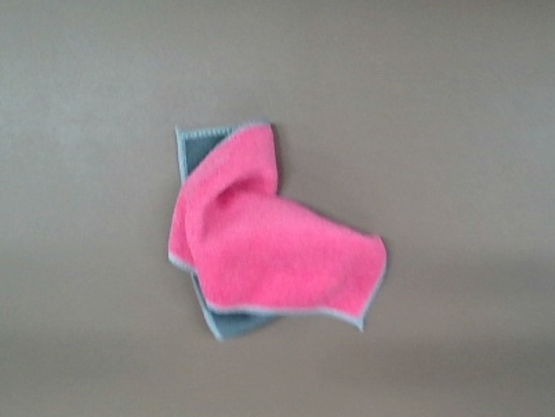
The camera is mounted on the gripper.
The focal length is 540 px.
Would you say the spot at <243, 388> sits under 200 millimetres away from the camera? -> no
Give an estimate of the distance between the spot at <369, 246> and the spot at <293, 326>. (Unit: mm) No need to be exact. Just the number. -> 99
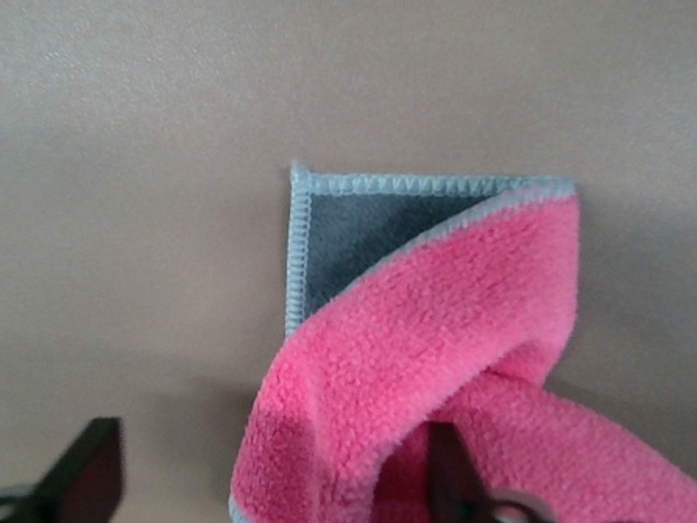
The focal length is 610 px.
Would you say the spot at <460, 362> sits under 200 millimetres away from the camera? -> yes
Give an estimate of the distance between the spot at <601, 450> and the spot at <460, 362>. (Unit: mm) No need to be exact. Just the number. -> 50
